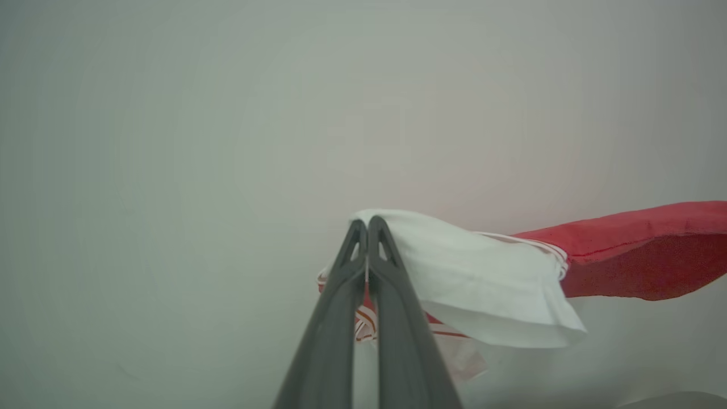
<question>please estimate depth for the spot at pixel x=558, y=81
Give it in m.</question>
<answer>Roughly 0.343 m.</answer>
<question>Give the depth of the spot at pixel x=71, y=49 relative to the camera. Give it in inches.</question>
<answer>It's about 11.1 in away.</answer>
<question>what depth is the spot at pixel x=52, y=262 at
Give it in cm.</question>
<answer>Roughly 31.7 cm from the viewpoint.</answer>
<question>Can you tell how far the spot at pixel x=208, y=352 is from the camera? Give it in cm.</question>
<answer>Around 38.3 cm.</answer>
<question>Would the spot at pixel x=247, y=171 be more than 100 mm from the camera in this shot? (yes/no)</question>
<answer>Yes</answer>
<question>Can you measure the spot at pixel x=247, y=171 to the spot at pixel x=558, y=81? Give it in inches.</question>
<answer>They're about 15.8 in apart.</answer>
